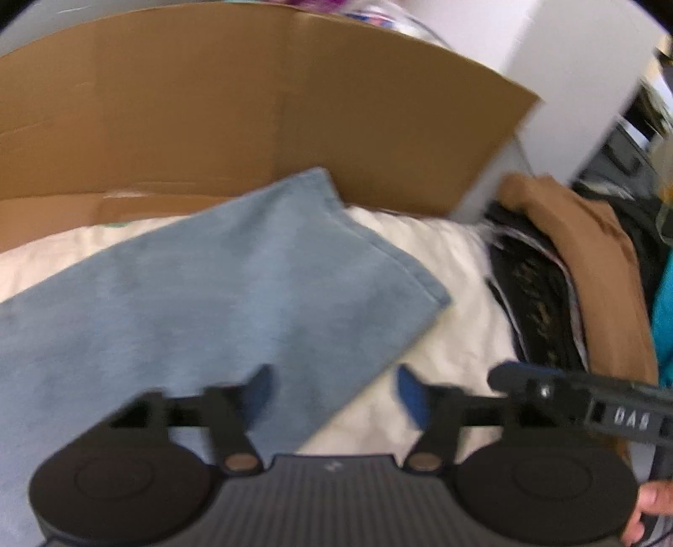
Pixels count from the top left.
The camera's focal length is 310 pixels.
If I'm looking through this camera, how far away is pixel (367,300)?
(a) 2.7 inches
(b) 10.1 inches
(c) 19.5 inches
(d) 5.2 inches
b
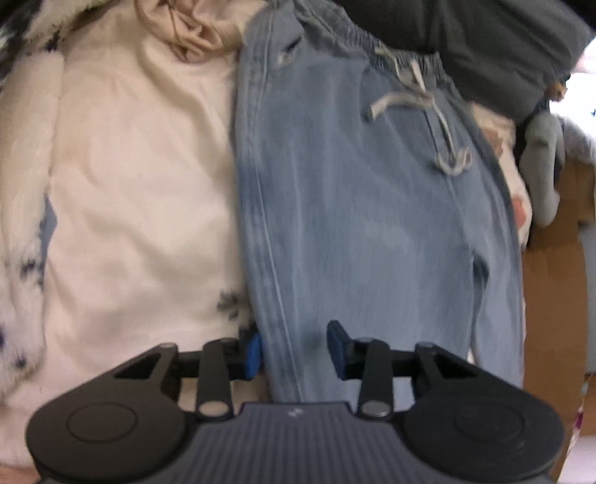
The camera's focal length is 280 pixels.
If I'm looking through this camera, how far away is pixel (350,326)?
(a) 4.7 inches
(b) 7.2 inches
b
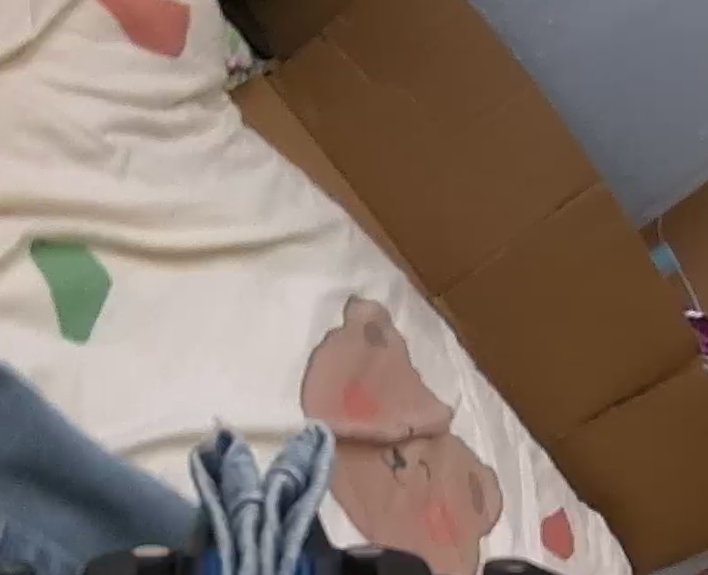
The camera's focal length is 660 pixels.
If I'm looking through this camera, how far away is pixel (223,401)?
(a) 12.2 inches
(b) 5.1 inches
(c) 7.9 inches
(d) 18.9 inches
a
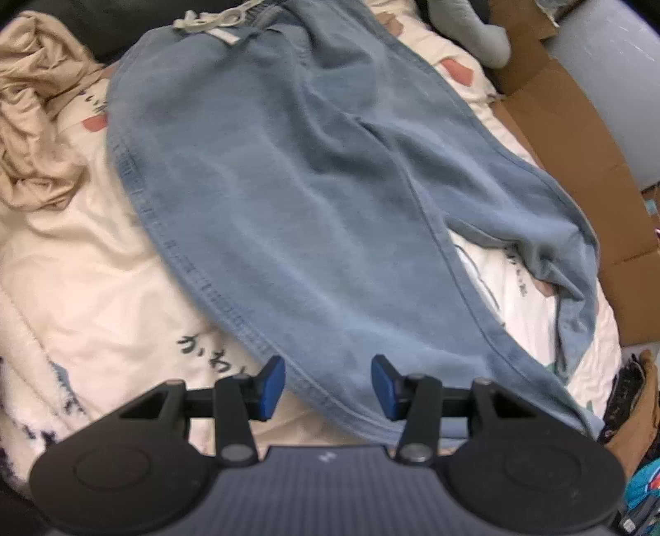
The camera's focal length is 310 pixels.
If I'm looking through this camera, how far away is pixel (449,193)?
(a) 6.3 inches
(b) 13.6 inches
b
